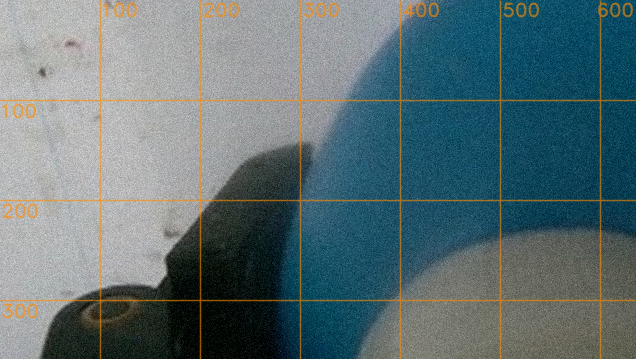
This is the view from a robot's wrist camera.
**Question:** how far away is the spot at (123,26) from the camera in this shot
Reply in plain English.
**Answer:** Looking through the camera, the spot at (123,26) is about 22.2 cm away.

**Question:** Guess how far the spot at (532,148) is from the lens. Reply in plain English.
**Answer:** The distance from the camera to the spot at (532,148) is 6.7 cm.

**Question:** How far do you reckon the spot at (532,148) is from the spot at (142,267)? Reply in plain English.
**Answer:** The segment joining the spot at (532,148) and the spot at (142,267) has a length of 21.4 cm.

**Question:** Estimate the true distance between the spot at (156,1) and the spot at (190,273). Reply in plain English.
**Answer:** The straight-line distance between the spot at (156,1) and the spot at (190,273) is 15.7 cm.

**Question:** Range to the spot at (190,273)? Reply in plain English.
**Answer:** The spot at (190,273) lies at roughly 8.2 cm from the camera.

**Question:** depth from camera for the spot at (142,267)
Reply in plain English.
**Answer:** The distance between the lens and the spot at (142,267) is 25.7 cm.

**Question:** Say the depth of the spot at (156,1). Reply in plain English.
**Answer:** The range from the camera to the spot at (156,1) is 21.6 cm.

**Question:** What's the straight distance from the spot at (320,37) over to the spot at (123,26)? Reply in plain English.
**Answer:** The spot at (123,26) lies at a distance from the spot at (320,37) of about 6.9 cm.

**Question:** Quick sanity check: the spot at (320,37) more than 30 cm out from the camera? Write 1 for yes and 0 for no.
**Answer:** 0

